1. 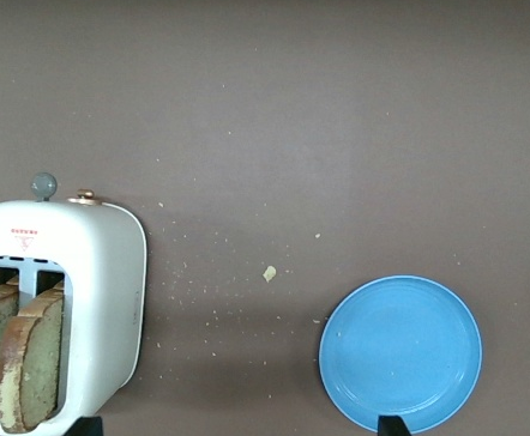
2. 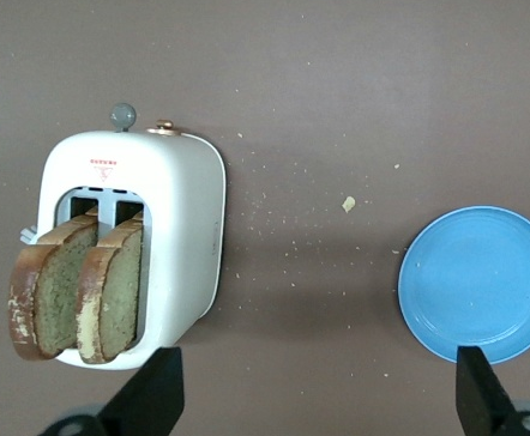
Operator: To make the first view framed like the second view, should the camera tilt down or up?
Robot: down
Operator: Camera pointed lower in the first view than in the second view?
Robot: no
